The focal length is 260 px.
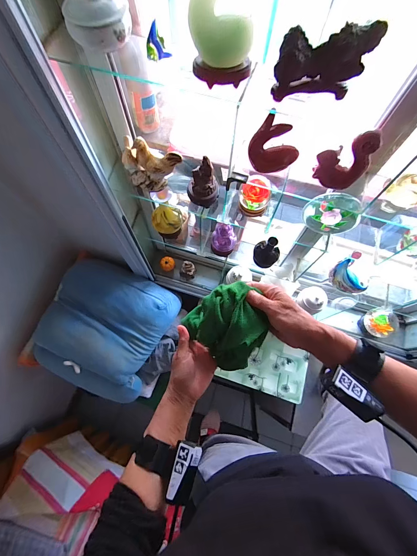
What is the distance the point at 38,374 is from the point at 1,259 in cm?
68.2

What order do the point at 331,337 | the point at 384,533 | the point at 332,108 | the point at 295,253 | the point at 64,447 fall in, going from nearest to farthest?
the point at 384,533, the point at 331,337, the point at 332,108, the point at 295,253, the point at 64,447

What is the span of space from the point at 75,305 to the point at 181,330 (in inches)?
30.80

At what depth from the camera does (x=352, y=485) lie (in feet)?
0.75

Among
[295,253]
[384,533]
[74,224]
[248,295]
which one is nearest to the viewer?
[384,533]

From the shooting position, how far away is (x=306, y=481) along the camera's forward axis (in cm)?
24.0

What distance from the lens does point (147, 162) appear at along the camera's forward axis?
22.22 inches

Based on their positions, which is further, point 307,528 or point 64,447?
point 64,447

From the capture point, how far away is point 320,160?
434mm

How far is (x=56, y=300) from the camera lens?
3.397 feet

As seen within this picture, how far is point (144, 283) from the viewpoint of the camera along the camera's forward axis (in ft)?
3.61

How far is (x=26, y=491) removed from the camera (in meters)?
1.05

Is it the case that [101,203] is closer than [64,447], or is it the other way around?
[101,203]

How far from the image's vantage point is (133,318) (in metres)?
1.00

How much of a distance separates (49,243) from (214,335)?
975 millimetres

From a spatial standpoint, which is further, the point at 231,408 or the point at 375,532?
the point at 231,408

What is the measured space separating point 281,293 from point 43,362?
1.00 m

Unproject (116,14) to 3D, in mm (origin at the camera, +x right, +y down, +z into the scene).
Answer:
(-127, -365, 354)

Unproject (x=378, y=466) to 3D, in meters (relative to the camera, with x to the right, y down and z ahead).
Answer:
(0.346, 0.384, 0.519)

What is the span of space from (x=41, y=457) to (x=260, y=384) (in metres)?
0.98

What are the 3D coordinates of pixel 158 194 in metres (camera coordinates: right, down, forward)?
(-0.134, -0.223, 0.681)

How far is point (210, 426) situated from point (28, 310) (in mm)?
938

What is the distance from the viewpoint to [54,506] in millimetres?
1021
